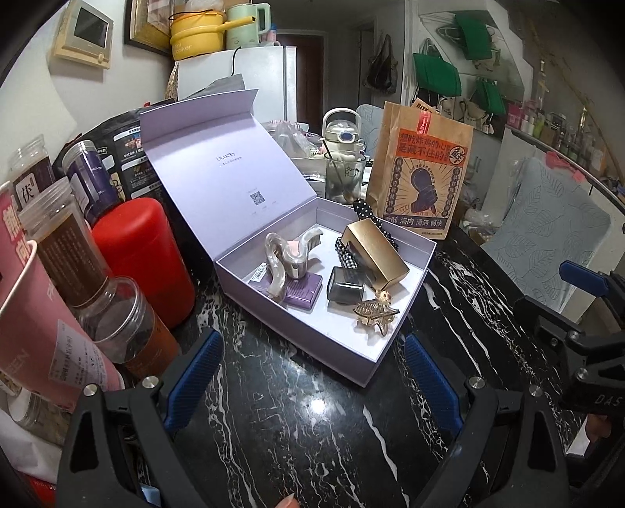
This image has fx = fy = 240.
[INFO] 3D dist pixel (436, 130) to pixel (509, 344) (metres): 0.34
[INFO] spatial distance pixel (344, 402) to pixel (459, 206) (metres): 1.88
[INFO] pixel (436, 130)/pixel (459, 206) closer to camera: pixel (436, 130)
[INFO] estimated depth of pixel (477, 247) (metres): 0.41
[INFO] foreground pick, pixel (358, 292) vs pixel (344, 402): pixel (344, 402)
[INFO] spatial distance pixel (477, 247) to pixel (358, 292) (metres): 0.32
